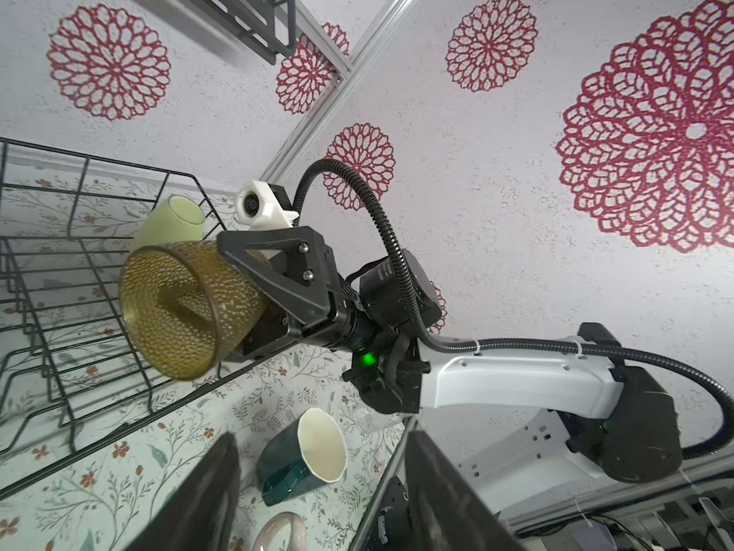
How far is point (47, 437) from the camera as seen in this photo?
0.874ft

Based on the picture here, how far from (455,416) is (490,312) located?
0.845 ft

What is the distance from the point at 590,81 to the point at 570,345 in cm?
54.4

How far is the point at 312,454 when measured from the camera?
0.394m

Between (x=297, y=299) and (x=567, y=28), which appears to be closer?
(x=297, y=299)

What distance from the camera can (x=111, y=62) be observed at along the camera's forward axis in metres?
0.429

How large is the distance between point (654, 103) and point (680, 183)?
0.449ft

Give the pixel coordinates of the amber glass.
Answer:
[179, 310]

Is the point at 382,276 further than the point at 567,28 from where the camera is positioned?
No

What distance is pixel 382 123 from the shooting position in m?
0.775

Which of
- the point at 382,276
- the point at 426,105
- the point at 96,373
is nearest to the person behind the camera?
the point at 382,276

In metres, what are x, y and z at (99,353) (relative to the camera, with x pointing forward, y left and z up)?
(0.342, 0.331, -0.091)

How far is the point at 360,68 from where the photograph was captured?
760mm

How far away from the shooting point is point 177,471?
34.0cm

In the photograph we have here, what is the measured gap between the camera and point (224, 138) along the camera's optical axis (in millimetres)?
691

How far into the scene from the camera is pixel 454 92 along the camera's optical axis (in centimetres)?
71.2

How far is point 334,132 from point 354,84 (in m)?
0.118

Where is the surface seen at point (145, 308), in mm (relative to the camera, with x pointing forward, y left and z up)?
(160, 126, -18)
